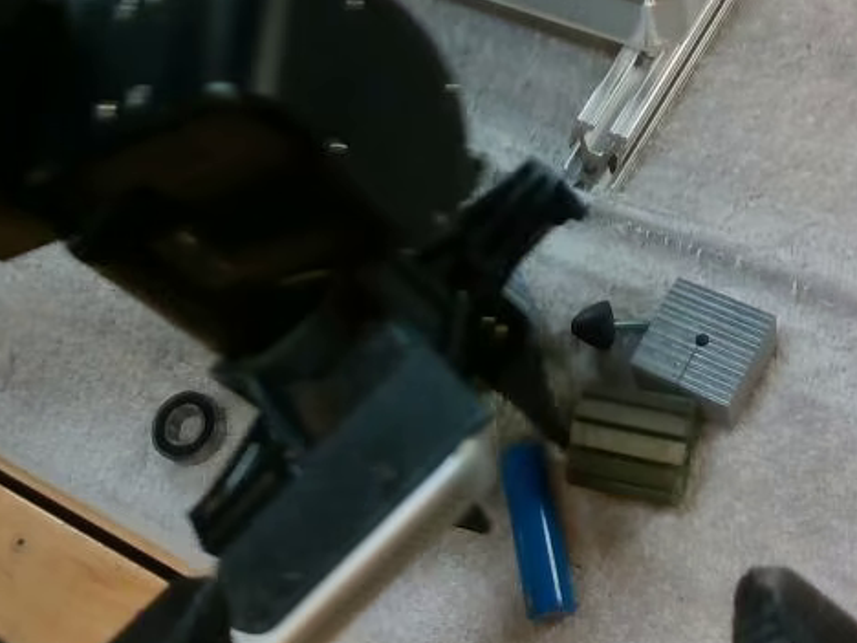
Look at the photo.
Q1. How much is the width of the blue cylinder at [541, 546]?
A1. 1.7 cm

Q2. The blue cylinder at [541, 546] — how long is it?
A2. 6.5 cm

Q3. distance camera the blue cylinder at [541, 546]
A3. 40.6 cm

